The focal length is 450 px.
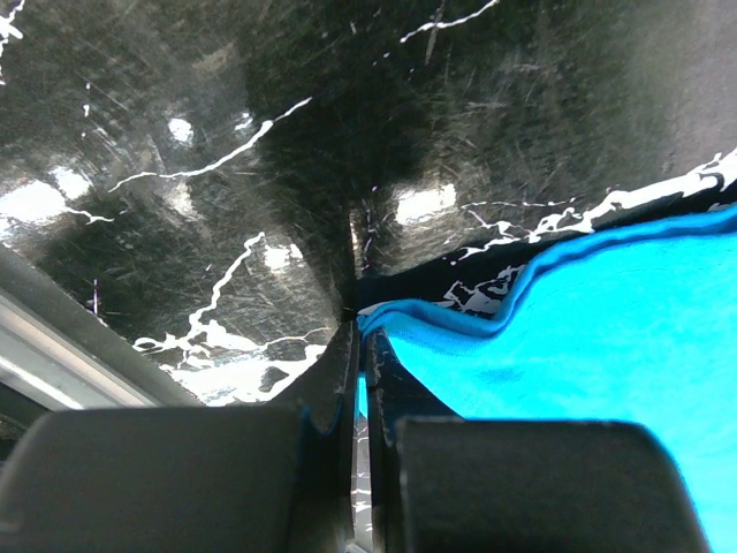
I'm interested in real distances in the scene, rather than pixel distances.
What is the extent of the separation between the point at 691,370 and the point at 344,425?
0.168m

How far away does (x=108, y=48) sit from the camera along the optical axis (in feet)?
0.288

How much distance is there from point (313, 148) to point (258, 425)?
82mm

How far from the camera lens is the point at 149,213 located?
0.375ft

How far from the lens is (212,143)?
0.102 m

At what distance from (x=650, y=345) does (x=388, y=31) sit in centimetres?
14.2

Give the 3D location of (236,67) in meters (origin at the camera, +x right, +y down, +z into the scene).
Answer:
(-0.028, -0.044, 0.092)

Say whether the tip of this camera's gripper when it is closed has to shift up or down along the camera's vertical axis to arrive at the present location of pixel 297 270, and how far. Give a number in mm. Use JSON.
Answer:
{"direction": "up", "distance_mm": 22}

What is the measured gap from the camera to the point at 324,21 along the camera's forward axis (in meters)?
0.087

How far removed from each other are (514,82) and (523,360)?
9.9 centimetres

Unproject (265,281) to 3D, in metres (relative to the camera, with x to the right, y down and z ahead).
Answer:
(-0.031, 0.000, 0.133)

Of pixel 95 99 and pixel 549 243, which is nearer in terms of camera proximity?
pixel 95 99

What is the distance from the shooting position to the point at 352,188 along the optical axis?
113 mm

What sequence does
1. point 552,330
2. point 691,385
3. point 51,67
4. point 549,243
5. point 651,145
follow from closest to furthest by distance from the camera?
point 51,67, point 651,145, point 549,243, point 552,330, point 691,385

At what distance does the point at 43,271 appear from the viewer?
0.125 m

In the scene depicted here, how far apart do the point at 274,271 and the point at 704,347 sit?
0.517ft

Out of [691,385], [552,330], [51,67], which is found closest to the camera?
[51,67]

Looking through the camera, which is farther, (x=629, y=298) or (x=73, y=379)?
(x=73, y=379)

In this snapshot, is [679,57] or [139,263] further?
[139,263]

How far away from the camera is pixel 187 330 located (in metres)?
0.146

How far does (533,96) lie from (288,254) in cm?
7.4

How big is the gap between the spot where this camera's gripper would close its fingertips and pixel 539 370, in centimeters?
6.9

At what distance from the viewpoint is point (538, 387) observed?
0.576 ft

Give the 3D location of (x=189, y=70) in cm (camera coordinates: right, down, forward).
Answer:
(-3.7, -4.3, 9.2)

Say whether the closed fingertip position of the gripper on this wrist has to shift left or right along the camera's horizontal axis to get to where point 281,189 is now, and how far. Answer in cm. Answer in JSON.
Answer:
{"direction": "left", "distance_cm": 2.0}

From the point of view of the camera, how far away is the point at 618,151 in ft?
0.365

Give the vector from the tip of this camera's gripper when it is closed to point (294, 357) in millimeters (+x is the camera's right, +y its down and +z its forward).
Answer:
(-25, 8, 10)
